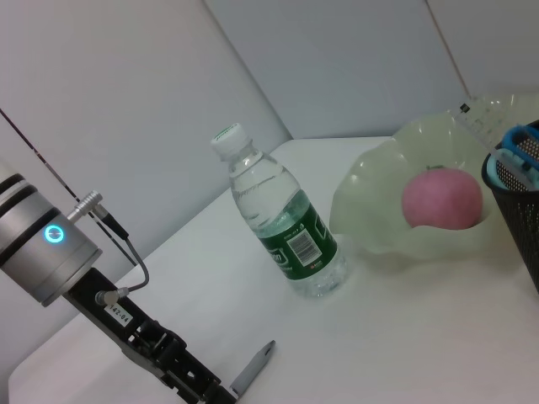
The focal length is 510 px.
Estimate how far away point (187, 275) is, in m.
0.693
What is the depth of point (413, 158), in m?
0.531
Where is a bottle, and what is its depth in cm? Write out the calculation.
Position in the image: (275, 208)
Opposite edges: (224, 130), (330, 289)
Size in pixels = √((330 − 224)² + (289 − 130)²) = 191 px
Physical size ≈ 17.6 cm
Depth = focal length × physical size / size in pixels = 510 × 17.6 / 191 = 47.0 cm
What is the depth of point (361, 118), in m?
0.737
